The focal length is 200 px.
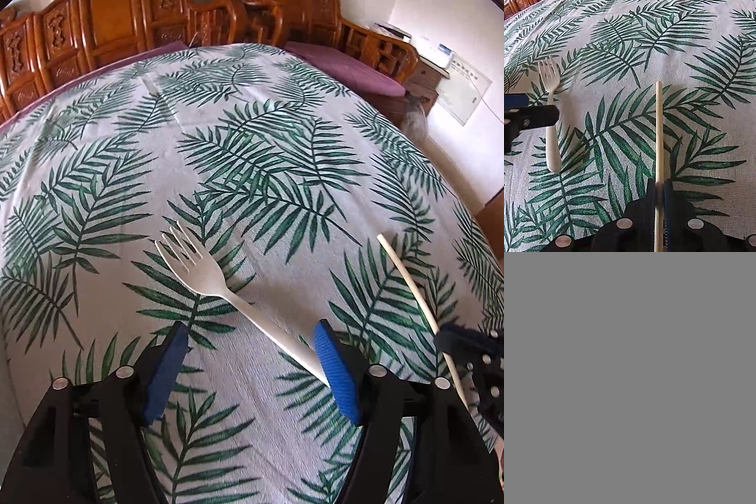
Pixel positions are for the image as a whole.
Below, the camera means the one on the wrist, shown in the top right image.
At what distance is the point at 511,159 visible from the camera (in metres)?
0.184

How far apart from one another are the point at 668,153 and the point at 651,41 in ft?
0.481

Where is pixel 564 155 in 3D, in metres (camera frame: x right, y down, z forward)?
(-0.058, 0.025, 0.164)

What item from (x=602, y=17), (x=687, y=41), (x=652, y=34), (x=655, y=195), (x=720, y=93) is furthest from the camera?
(x=602, y=17)

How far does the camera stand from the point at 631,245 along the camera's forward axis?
0.069m

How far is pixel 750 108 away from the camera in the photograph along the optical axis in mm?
139

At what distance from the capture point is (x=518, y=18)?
0.554 meters

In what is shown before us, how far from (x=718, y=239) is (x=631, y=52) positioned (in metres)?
0.204

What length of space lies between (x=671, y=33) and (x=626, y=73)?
3.27 inches

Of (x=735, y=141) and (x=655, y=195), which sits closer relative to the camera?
(x=655, y=195)

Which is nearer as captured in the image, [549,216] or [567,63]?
[549,216]

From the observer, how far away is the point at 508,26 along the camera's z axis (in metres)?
0.550

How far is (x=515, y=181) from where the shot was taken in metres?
0.167

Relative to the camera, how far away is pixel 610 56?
8.79 inches

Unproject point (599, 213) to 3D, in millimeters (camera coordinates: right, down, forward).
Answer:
(-24, 62, 129)

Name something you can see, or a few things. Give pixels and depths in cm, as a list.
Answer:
- fork [551,87]: 22.0 cm
- pale wooden chopstick [658,130]: 14.6 cm

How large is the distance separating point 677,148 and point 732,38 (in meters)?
0.155

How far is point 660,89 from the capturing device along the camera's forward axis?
0.554ft
